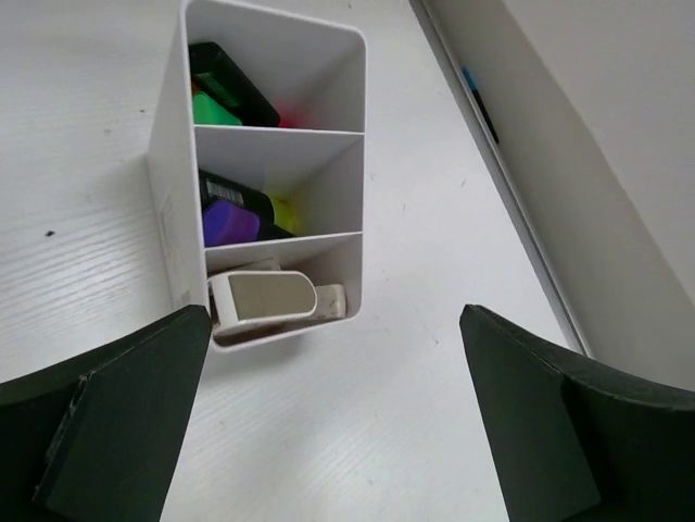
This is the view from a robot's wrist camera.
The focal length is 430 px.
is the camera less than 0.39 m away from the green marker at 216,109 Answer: Yes
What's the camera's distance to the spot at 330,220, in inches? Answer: Maybe 10.7 in.
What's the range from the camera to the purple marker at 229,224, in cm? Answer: About 20.7 cm.
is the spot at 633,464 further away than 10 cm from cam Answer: No
